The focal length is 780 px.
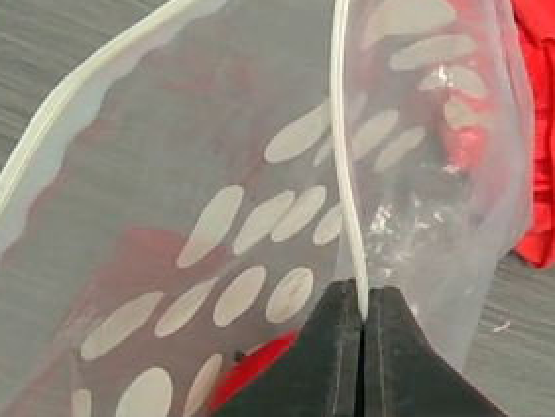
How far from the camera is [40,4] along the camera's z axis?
1.369 ft

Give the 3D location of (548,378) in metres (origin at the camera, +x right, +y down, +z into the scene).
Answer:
(0.153, 0.096, 0.421)

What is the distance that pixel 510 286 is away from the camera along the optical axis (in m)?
0.43

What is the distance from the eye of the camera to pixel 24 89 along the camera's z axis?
15.79 inches

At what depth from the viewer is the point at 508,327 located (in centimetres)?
42.6

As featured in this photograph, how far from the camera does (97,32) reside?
1.380 ft

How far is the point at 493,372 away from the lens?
0.41m

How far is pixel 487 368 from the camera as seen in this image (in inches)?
16.33

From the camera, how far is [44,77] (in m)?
0.41

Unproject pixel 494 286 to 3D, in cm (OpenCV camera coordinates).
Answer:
(12.4, 4.5, 43.1)

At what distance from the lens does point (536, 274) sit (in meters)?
0.44

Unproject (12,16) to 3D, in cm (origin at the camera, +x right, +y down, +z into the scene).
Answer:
(-13.3, -9.8, 41.1)
